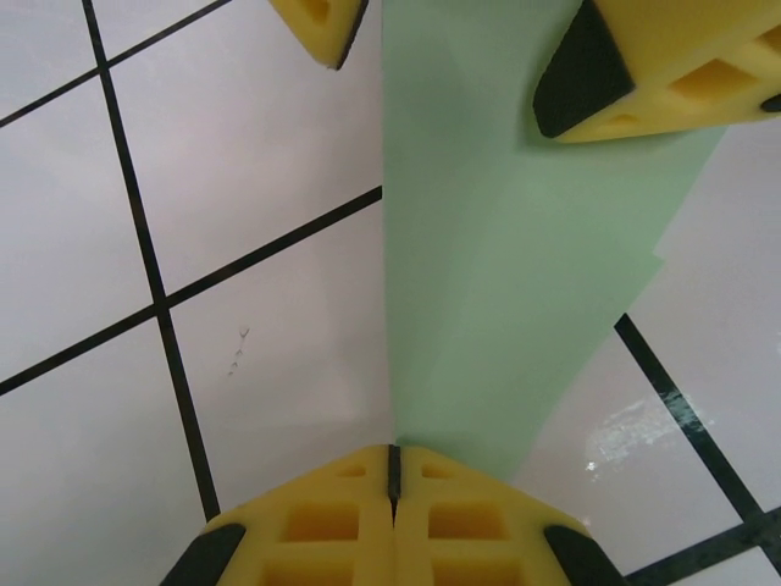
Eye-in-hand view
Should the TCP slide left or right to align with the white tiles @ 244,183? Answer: Should be left.
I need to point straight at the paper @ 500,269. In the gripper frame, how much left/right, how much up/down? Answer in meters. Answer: It's 0.024 m right and 0.029 m up in the gripper's frame.
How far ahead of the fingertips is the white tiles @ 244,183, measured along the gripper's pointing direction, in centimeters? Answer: 6.8 cm forward.
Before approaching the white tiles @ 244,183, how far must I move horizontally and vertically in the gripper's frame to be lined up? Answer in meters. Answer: Go 0.043 m left and 0.040 m up.
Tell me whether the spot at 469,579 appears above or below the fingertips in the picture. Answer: In the picture, the spot at 469,579 is below the fingertips.
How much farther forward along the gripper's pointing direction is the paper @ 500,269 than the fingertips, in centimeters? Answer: Roughly 3.2 cm ahead of the tips.
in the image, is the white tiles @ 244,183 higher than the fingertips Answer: Yes.
